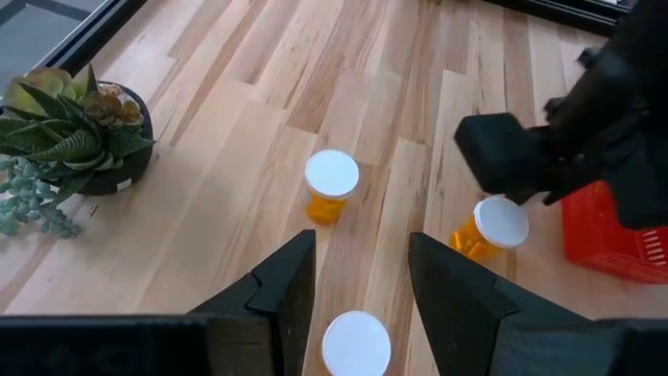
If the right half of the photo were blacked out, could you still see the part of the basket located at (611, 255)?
no
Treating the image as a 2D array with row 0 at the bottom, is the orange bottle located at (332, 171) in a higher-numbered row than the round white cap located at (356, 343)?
yes
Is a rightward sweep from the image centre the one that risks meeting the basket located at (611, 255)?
yes
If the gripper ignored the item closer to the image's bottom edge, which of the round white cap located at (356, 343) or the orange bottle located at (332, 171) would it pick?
the orange bottle
